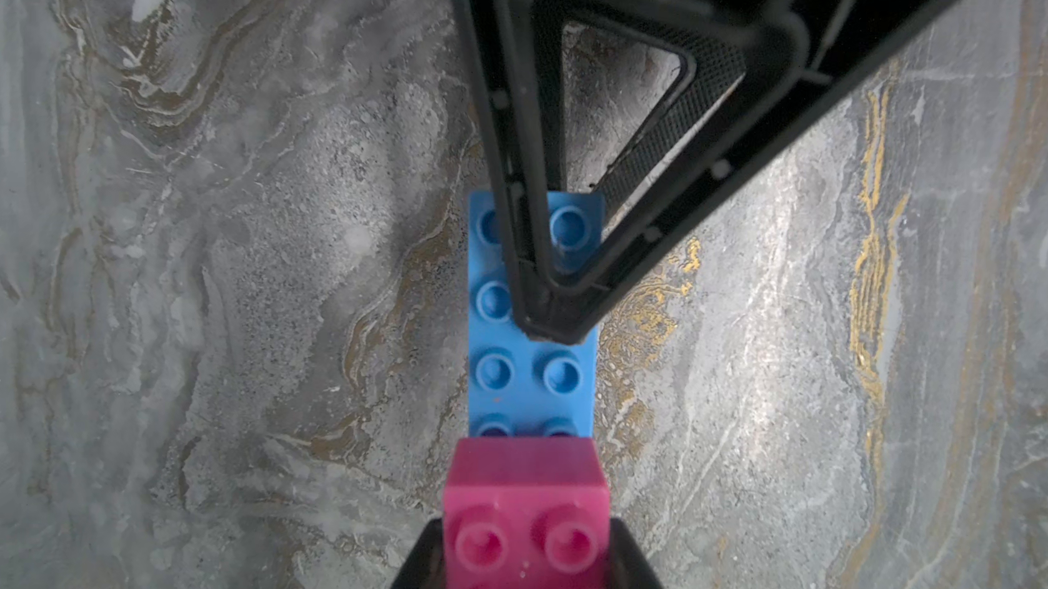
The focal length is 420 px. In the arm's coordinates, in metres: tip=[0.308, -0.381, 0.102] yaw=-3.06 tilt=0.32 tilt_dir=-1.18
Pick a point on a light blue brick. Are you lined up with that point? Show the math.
Light blue brick: pixel (526, 380)
Going straight down, the gripper lands at: (530, 544)
Offset right in the image: about -0.001 m
Offset up in the image: about 0.033 m
Image right, in the arm's axes = (cos(yaw), sin(yaw)) = (cos(-3.06), sin(-3.06)) = (-0.997, -0.082)
Image up, in the arm's axes = (-sin(yaw), cos(yaw)) = (0.082, -0.997)
Move = offset right * image right + offset up * image up = -0.001 * (-0.997, -0.082) + 0.033 * (0.082, -0.997) = (0.004, -0.033) m
Goal = tip + move = (0.308, -0.381) + (0.004, -0.033) = (0.312, -0.414) m
Length of the move = sqrt(0.004^2 + (-0.033)^2) = 0.033 m
Lined up (within 0.02 m)? 0.033 >= 0.02, so no
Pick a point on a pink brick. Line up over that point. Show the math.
Pink brick: pixel (526, 554)
Going straight down, the gripper lands at: (530, 544)
Offset right in the image: about 0.001 m
Offset up in the image: about 0.009 m, ignoring height (the point only appears below the landing spot because of the viewpoint)
Image right, in the arm's axes = (cos(yaw), sin(yaw)) = (cos(-3.06), sin(-3.06)) = (-0.997, -0.082)
Image up, in the arm's axes = (-sin(yaw), cos(yaw)) = (0.082, -0.997)
Move = offset right * image right + offset up * image up = 0.001 * (-0.997, -0.082) + 0.009 * (0.082, -0.997) = (0.000, -0.009) m
Goal = tip + move = (0.308, -0.381) + (0.000, -0.009) = (0.308, -0.390) m
Length of the move = sqrt(0.000^2 + (-0.009)^2) = 0.009 m
Lined up before the move (within 0.02 m)? 0.009 < 0.02, so yes
